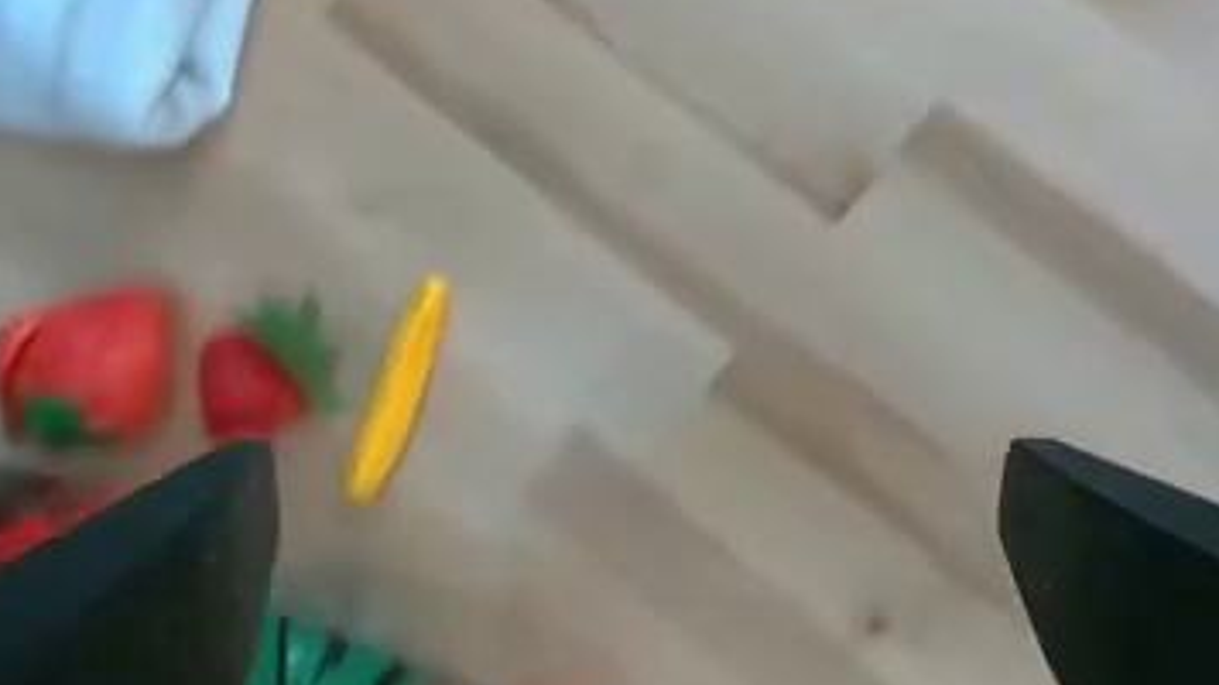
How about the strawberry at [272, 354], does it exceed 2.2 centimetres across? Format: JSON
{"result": true}
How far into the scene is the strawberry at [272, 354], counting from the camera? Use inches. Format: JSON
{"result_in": 11.9}
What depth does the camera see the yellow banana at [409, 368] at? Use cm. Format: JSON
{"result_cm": 31.2}
